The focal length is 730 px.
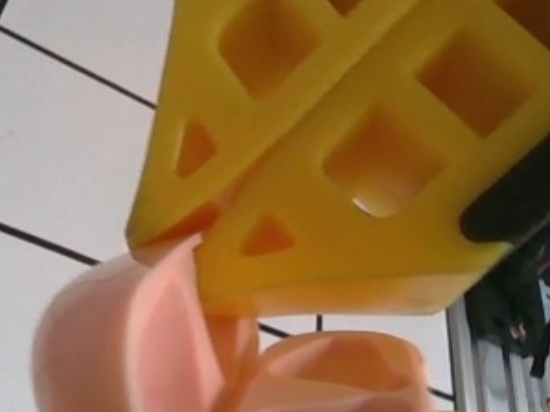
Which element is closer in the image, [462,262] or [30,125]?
[462,262]

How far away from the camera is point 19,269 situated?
29.6 centimetres

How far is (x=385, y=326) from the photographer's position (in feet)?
1.341

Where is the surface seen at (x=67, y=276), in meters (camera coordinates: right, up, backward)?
(-0.086, -0.029, -0.308)

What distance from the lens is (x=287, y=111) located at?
0.079 metres

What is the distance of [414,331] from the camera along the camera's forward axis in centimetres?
42.2

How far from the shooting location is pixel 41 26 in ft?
1.182

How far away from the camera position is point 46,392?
6.5 cm

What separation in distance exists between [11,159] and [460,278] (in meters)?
0.278

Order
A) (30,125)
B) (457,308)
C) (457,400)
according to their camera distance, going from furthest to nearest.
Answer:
(457,308) → (457,400) → (30,125)

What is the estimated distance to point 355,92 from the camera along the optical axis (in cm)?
7.8

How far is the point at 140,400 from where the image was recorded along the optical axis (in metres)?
0.062

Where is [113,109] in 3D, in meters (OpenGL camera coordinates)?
(-0.080, 0.048, -0.364)

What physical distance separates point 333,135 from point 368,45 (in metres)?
0.010

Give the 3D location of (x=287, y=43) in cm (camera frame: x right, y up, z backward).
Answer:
(0.2, 1.9, -8.5)

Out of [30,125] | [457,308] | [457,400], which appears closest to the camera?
[30,125]

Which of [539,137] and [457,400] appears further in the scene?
[457,400]

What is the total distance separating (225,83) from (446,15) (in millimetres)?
25

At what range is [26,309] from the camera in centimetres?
29.0

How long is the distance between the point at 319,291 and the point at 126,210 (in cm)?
27.1

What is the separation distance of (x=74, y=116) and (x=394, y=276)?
0.296 meters

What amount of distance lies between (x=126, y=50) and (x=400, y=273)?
0.337m

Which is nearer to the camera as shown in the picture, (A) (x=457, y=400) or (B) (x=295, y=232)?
(B) (x=295, y=232)
